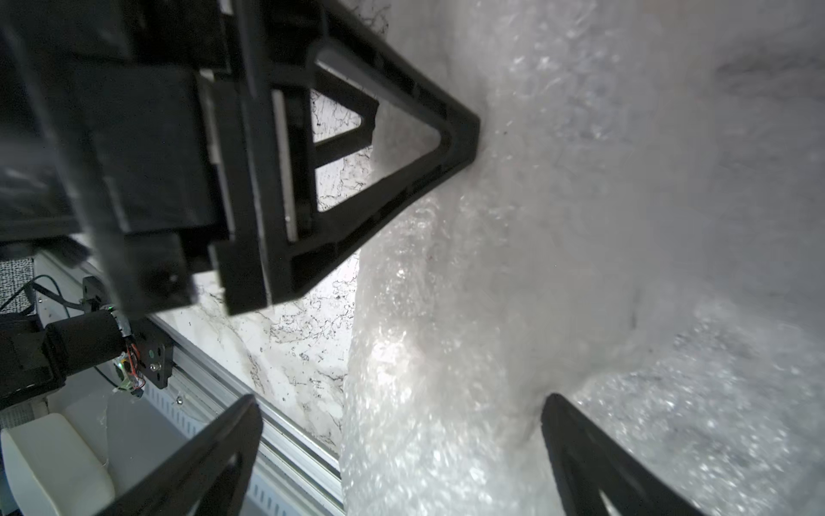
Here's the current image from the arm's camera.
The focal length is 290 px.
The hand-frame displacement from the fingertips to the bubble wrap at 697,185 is five inches right, two inches up and three inches forward.
